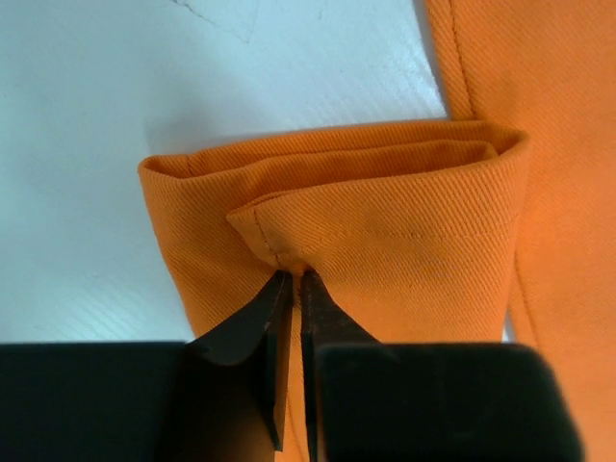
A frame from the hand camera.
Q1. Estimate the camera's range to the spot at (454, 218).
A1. 11.6 centimetres

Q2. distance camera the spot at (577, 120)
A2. 12.4 centimetres

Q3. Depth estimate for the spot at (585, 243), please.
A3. 14.3 centimetres

